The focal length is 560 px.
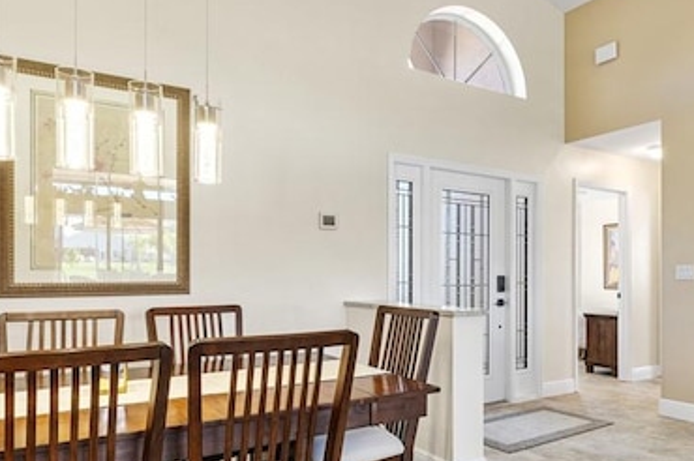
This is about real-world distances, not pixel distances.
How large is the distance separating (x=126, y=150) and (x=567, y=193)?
151 inches

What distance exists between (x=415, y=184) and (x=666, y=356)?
8.23 feet

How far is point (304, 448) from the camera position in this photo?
5.38 feet

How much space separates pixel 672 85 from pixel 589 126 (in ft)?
2.66

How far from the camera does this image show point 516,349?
4953 millimetres

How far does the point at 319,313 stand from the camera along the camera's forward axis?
3981mm

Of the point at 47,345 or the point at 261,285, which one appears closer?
the point at 47,345

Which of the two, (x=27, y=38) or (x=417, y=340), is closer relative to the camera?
(x=417, y=340)

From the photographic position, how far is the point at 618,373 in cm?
581

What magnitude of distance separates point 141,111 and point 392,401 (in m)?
1.45

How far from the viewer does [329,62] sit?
13.8 feet

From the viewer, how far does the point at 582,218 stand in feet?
23.0

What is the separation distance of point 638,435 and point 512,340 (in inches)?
54.8

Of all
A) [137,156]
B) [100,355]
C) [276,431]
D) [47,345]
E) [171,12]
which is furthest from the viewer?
[171,12]

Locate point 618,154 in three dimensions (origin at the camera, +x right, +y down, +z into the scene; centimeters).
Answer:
(283, -79, 567)

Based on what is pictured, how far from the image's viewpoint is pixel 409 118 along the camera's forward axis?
449cm

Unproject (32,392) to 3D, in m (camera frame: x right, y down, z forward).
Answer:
(-0.66, 0.35, 1.27)

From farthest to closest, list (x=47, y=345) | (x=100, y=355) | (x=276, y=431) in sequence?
(x=47, y=345) > (x=276, y=431) > (x=100, y=355)

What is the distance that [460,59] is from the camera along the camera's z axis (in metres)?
4.99

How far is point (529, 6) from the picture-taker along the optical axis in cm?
520

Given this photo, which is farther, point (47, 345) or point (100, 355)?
point (47, 345)

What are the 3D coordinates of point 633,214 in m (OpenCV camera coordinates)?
(3.09, -0.17, 5.79)

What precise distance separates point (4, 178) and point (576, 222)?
4.52m
